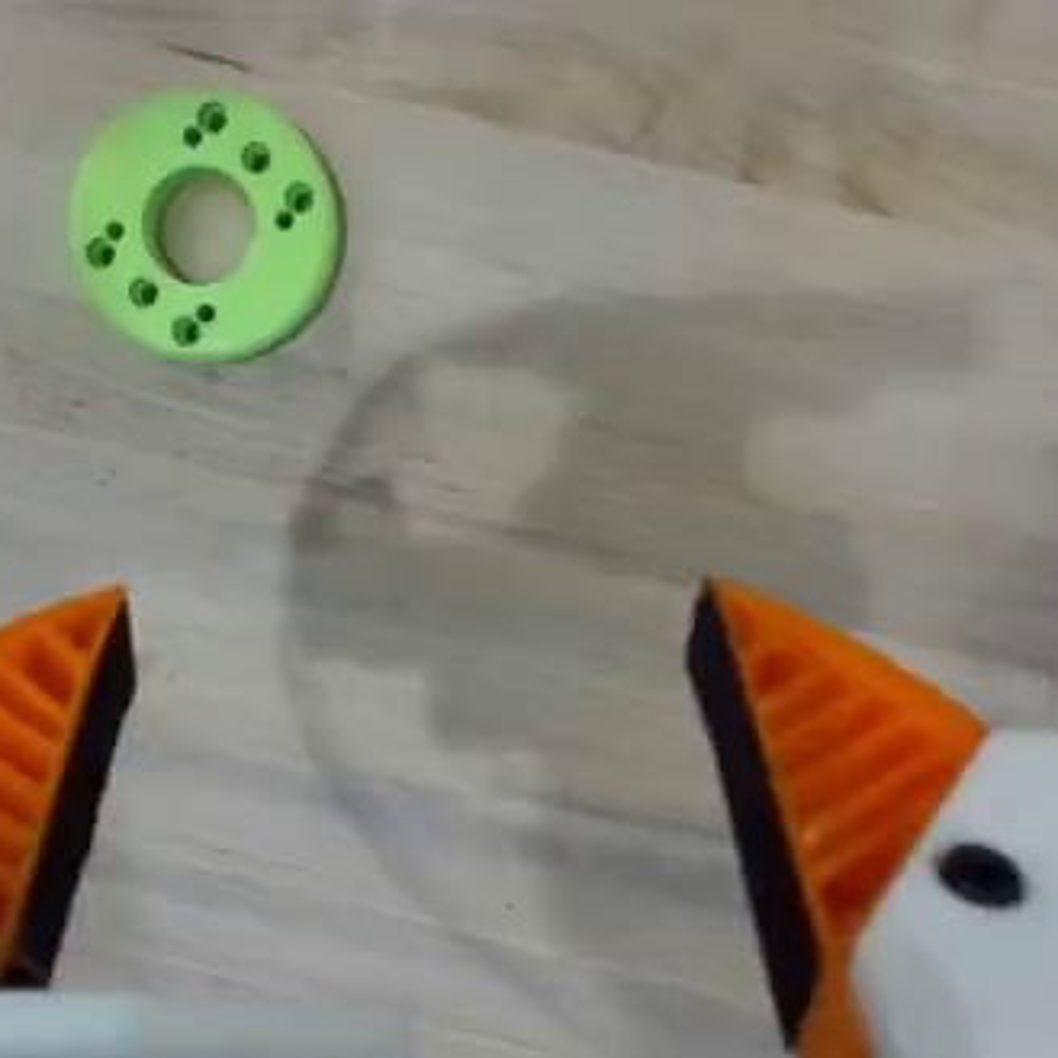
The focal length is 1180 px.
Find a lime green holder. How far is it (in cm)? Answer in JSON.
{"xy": [191, 133], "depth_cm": 38.6}
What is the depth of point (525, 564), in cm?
41.6
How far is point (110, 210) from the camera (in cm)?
38.7
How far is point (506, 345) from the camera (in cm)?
40.7
